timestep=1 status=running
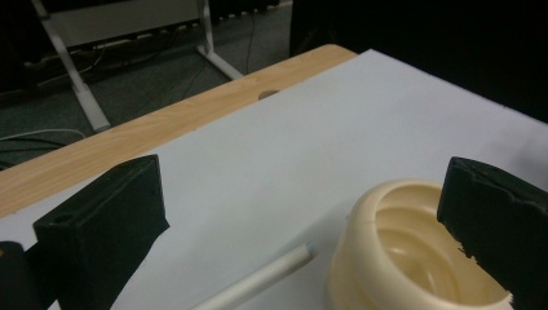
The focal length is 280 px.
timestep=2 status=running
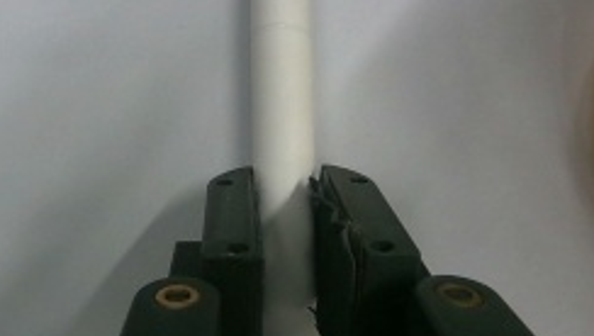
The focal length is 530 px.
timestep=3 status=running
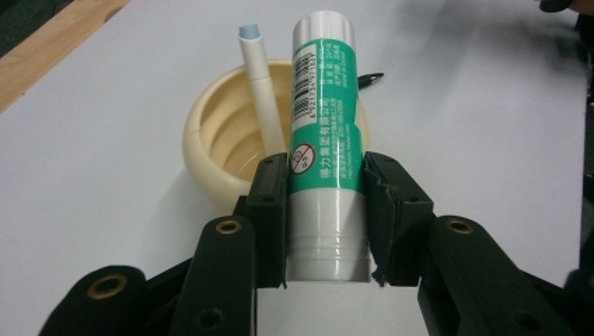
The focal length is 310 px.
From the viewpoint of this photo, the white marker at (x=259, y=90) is 16.9 cm away.
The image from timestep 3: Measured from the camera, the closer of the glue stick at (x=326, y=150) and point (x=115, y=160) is the glue stick at (x=326, y=150).
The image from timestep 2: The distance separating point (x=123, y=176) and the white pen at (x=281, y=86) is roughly 4.0 cm.
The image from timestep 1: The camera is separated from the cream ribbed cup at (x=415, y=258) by 24.2 cm.
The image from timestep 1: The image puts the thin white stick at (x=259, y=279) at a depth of 23.5 cm.
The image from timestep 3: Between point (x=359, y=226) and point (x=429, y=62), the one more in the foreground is point (x=359, y=226).
